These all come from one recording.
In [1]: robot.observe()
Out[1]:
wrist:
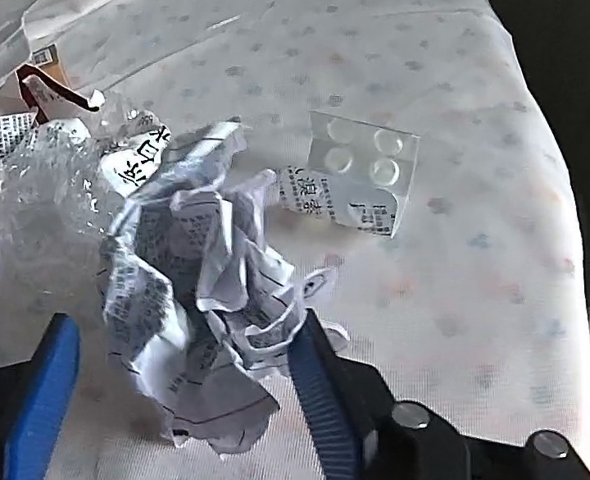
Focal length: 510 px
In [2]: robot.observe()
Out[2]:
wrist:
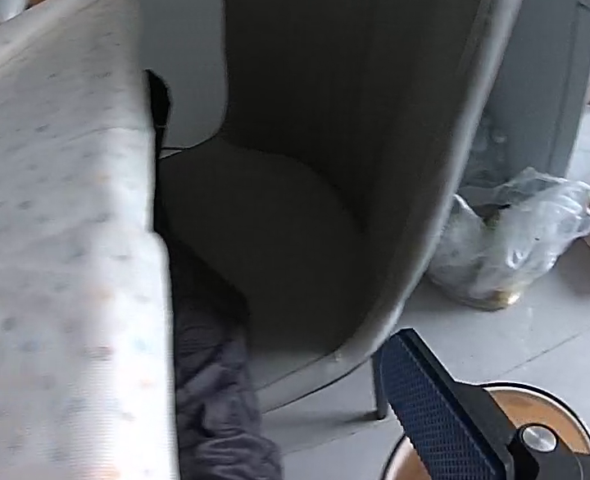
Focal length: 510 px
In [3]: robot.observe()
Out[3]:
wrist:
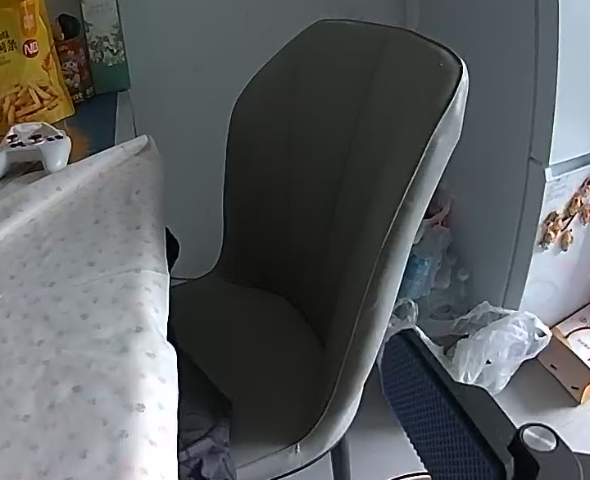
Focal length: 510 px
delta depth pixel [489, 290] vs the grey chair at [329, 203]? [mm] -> 444 millimetres.
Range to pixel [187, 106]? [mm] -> 1156 millimetres.
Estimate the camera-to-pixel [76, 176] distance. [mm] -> 618 millimetres.
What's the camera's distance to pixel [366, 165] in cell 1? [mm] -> 189 millimetres.
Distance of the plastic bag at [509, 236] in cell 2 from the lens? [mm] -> 889 millimetres.
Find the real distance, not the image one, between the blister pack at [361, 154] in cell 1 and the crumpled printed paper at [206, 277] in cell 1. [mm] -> 106 millimetres.
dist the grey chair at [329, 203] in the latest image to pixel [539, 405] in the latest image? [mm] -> 836 millimetres.
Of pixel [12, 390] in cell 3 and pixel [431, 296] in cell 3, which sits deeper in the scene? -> Pixel [431, 296] in cell 3.
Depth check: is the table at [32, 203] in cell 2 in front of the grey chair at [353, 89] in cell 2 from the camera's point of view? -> Yes.
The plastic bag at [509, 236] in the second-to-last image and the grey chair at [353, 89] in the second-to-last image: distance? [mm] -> 500 millimetres.
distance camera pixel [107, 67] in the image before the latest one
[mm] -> 378 millimetres.
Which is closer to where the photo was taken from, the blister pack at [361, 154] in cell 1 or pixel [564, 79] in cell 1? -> The blister pack at [361, 154] in cell 1.
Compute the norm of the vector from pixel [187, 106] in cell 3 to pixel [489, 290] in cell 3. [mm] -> 857 millimetres.
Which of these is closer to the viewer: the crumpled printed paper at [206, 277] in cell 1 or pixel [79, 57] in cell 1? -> The crumpled printed paper at [206, 277] in cell 1.
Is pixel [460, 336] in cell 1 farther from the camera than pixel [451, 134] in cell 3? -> No.
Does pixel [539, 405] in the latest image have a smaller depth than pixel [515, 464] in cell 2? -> No.
